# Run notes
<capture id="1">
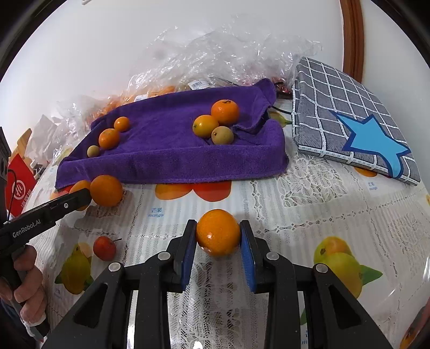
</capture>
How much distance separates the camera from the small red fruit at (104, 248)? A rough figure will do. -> 0.11 m.
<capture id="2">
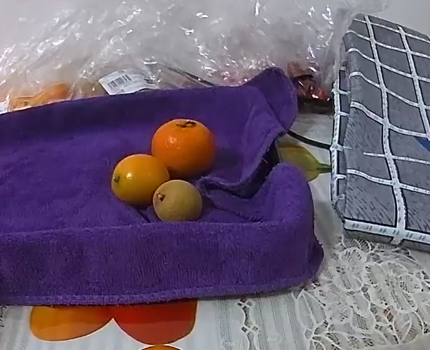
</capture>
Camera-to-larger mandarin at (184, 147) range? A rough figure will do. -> 0.25 m.
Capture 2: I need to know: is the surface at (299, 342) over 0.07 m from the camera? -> Yes.
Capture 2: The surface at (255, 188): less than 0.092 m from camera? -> No.
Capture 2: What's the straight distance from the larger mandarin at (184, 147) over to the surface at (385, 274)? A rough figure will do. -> 0.14 m.
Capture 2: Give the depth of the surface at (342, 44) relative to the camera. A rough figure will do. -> 0.34 m.
